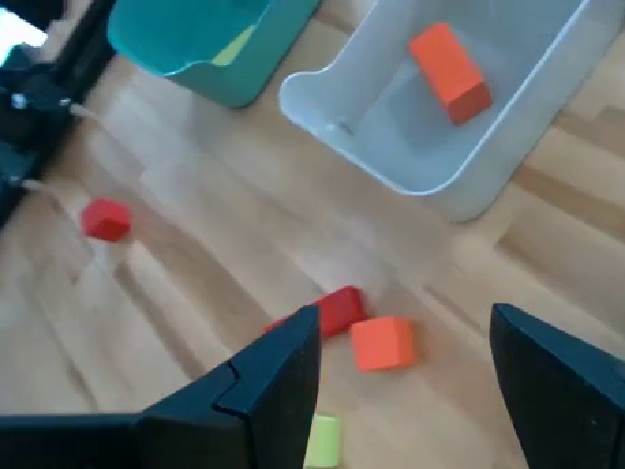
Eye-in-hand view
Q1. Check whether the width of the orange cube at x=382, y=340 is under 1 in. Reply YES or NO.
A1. NO

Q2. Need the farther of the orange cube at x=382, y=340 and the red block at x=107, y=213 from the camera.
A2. red block

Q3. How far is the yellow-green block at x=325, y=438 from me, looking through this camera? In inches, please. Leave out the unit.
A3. 11.3

